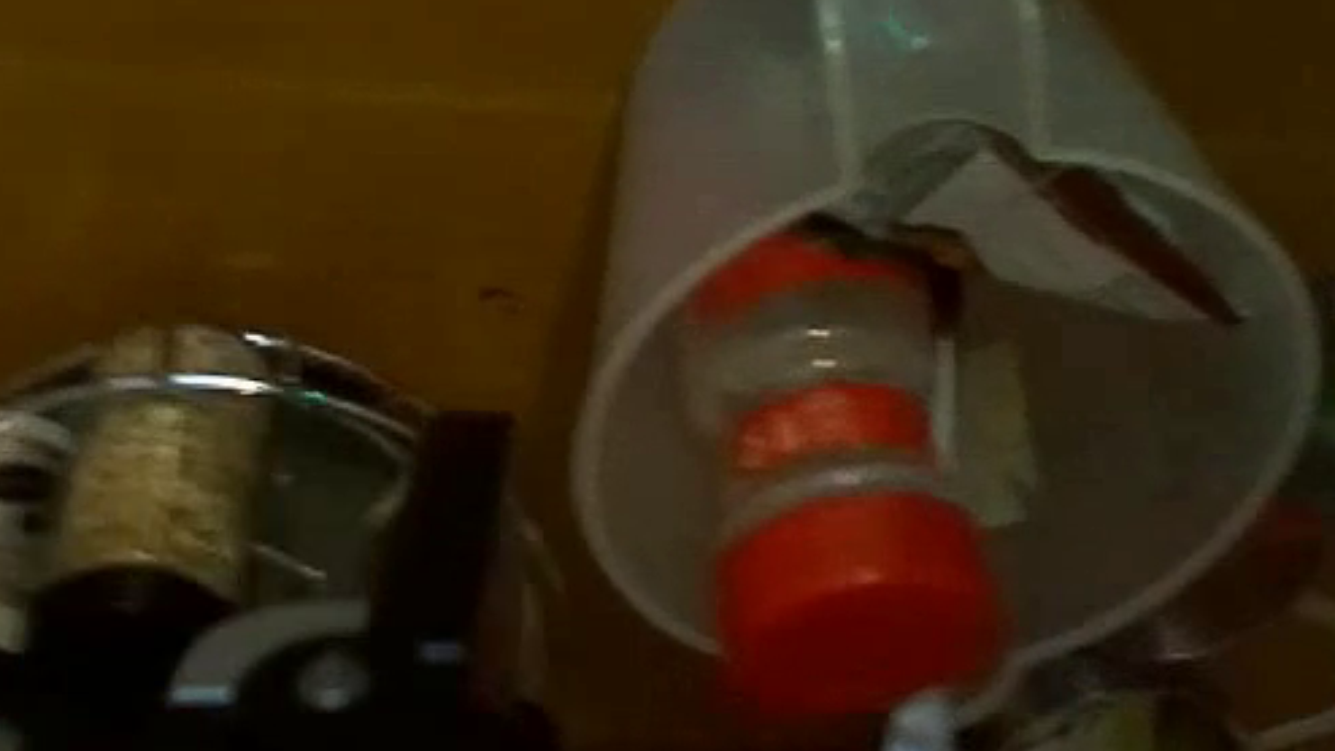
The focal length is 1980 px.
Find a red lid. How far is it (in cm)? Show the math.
Location: (858, 590)
Opposite edges: (720, 631), (991, 577)
Apparent span = sqrt((991 - 720)^2 + (631 - 577)^2) = 276 px
True span: about 5.0 cm
Distance from the camera = focal length * true span / apparent span = 1980 * 5.0 / 276 = 35.9 cm
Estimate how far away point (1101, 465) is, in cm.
42.6
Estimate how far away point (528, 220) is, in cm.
47.4
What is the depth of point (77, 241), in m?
0.470
